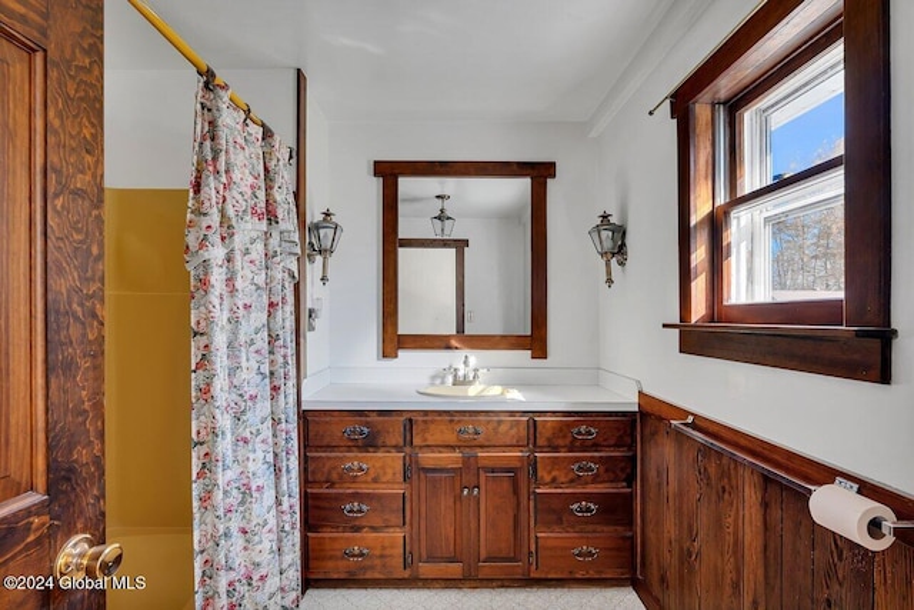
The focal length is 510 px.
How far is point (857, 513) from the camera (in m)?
1.023
